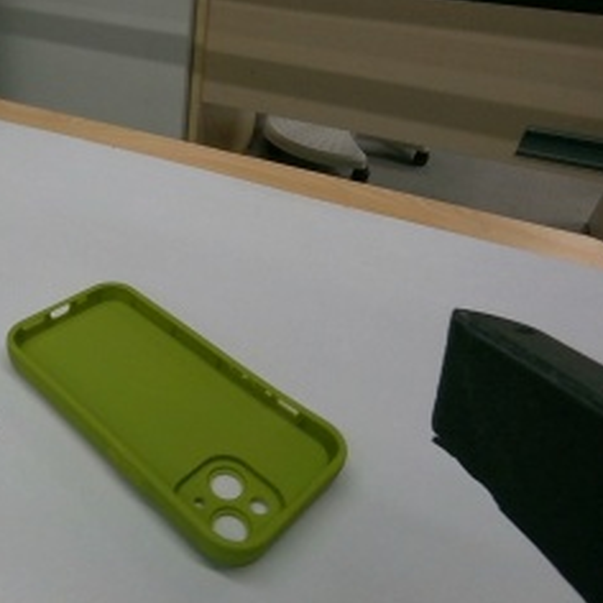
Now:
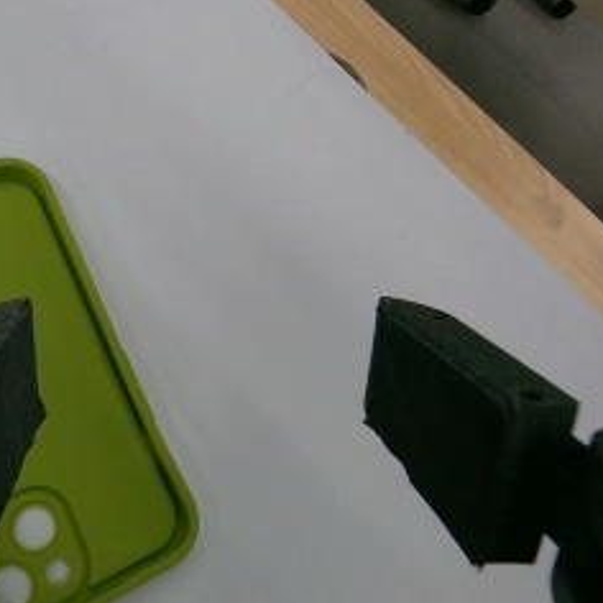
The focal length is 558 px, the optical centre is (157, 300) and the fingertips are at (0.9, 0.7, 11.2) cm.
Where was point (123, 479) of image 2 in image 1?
[274, 436]
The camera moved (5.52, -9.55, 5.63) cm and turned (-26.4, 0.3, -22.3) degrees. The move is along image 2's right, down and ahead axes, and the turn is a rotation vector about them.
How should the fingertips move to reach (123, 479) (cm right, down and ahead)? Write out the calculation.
In image 1: (274, 436)
Lens distortion: small
Corrected for the turn = (274, 436) rotated by (26.4, -0.3, 22.3) degrees = (259, 214)
Disparity in y = 214 - 479 = -265 px
Pixels from centre = 214 - 300 = -86 px
Depth = (focal length * move down - pixels from centre * move ahead) / disparity = (558 * (-9.55) - (-86) * 5.63) / (-265) = (-5328.9 - (-484.18)) / (-265) = -4844.72 / (-265) = 18.3 cm
Right of the camera = (x - centre x) * depth / focal length = (123 - 157) * 18.3 / 558 = -1.1 cm
Down from the camera = (y - centre y) * depth / focal length = (479 - 300) * 18.3 / 558 = 5.9 cm
From the fingertips = (right, down, depth) - fingertips = (-1.1, 5.9, 18.3) - (0.9, 0.7, 11.2) = (-2.0, 5.2, 7.1) cm
If I closed now, would that point be between the fingertips? no
